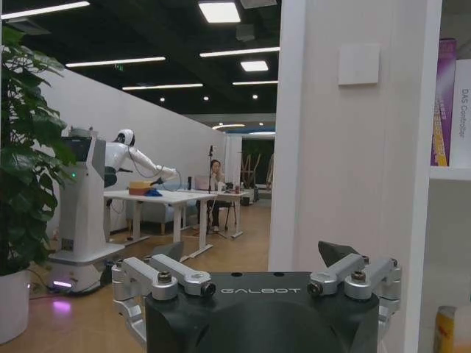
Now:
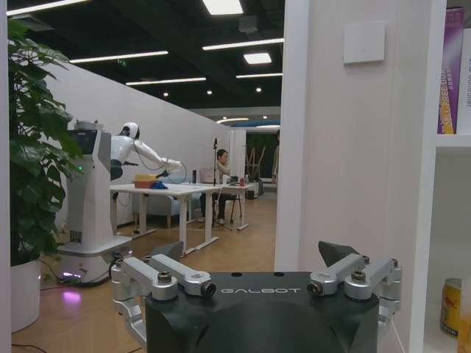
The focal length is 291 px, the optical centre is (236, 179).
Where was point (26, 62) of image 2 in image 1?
[21, 69]
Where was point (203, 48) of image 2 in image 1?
[200, 54]
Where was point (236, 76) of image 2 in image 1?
[233, 83]
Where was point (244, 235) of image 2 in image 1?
[239, 243]
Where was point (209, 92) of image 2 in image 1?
[205, 98]
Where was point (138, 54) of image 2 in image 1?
[135, 60]
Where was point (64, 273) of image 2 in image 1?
[54, 282]
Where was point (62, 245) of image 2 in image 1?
[53, 253]
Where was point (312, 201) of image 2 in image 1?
[305, 221]
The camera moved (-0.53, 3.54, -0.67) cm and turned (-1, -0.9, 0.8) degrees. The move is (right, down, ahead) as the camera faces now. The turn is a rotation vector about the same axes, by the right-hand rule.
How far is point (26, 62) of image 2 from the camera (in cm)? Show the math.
Same point in image 1: (21, 69)
Lens distortion: small
Corrected for the turn = (21, 69) rotated by (1, 0.9, -0.8) degrees = (25, 67)
Shift in y = 67 - 62 = 5 px, too small to triangulate
Depth by eye ~ 185.1 cm
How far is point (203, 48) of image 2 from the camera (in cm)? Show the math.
Same point in image 1: (200, 54)
Lens distortion: small
Corrected for the turn = (200, 54) rotated by (1, 0.9, -0.8) degrees = (203, 49)
Shift in y = 49 - 48 = 1 px, too small to triangulate
Depth by eye ~ 629.6 cm
